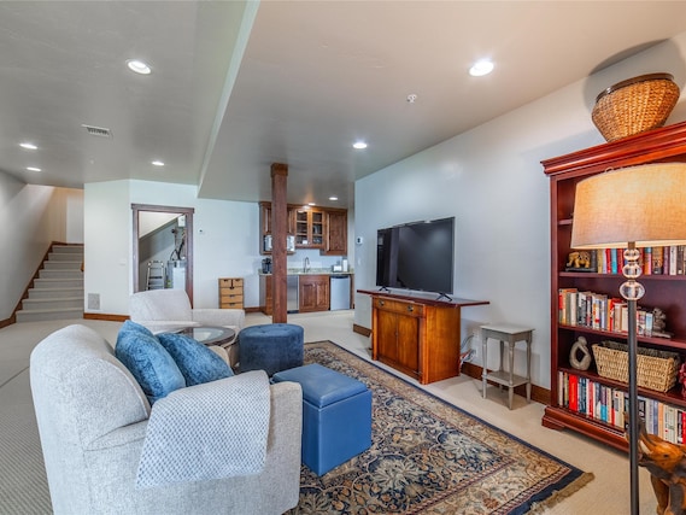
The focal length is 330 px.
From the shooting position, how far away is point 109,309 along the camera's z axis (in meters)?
6.38

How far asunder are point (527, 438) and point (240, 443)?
1.86 meters

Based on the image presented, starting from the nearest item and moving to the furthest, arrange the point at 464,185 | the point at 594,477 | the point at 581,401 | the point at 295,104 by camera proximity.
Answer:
1. the point at 594,477
2. the point at 581,401
3. the point at 295,104
4. the point at 464,185

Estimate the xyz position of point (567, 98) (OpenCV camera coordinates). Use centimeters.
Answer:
(170, -121, 240)

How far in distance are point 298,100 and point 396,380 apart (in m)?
2.62

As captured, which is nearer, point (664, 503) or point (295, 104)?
point (664, 503)

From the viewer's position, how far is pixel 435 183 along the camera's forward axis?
368 cm

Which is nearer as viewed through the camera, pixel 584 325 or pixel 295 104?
pixel 584 325

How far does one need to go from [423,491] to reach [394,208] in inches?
130

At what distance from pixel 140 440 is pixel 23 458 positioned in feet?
5.39

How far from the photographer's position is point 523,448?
1956mm

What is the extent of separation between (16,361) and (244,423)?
437cm

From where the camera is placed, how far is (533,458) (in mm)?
1849

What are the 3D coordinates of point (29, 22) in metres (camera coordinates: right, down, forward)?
(-1.95, -1.47, 2.12)

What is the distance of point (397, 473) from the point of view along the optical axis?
1.76 metres

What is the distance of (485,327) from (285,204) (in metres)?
2.85

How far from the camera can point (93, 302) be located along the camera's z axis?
21.0 feet

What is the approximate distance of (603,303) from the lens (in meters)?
2.01

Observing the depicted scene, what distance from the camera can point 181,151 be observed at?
15.0 ft

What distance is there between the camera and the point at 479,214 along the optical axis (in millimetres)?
3151

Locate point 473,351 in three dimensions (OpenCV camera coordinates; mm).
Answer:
(1317, 944, 3229)

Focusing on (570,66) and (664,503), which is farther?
(570,66)

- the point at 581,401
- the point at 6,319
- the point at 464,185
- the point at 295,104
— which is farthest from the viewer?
the point at 6,319
